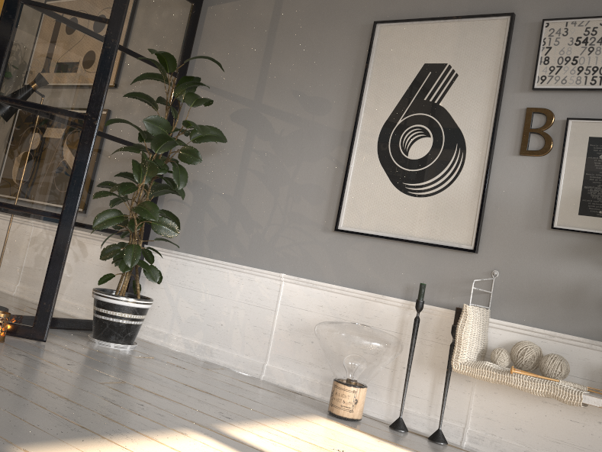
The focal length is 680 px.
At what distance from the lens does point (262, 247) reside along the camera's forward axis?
4.06 m

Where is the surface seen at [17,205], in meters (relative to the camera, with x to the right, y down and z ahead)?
(-1.50, -0.11, 3.54)

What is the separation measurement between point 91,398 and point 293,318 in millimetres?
1439

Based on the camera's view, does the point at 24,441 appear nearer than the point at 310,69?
Yes

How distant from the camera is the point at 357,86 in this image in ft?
12.7

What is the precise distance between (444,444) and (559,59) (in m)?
1.89

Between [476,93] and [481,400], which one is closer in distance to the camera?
[481,400]

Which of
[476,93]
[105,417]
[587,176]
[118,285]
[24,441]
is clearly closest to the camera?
[24,441]

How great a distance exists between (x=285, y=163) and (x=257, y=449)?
1999 millimetres

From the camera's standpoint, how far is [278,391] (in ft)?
11.9

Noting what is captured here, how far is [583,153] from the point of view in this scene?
122 inches

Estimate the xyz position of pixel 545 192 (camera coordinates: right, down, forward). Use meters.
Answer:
(1.15, -0.16, 3.20)

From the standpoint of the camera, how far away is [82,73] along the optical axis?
3.61 meters

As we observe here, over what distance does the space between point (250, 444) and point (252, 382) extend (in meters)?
1.25

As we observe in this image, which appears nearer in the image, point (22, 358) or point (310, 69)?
point (22, 358)

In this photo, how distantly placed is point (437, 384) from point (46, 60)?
2639 millimetres

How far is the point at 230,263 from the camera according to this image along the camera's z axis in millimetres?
4143

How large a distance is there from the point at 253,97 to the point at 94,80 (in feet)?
3.52

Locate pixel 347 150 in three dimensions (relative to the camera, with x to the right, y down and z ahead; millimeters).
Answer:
(265, -434, 3839)

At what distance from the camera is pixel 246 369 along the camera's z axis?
13.0ft

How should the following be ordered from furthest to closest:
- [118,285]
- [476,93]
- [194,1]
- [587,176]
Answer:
[194,1]
[118,285]
[476,93]
[587,176]

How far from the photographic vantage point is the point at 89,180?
415 centimetres

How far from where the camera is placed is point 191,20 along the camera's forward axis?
15.2 ft
